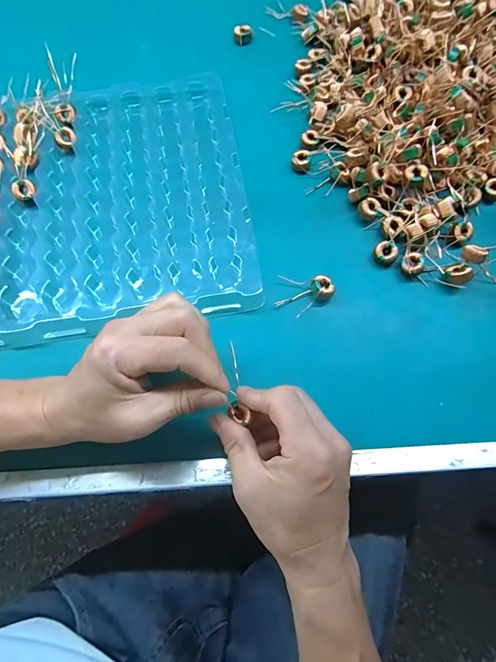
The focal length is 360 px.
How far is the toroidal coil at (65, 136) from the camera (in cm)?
38.7
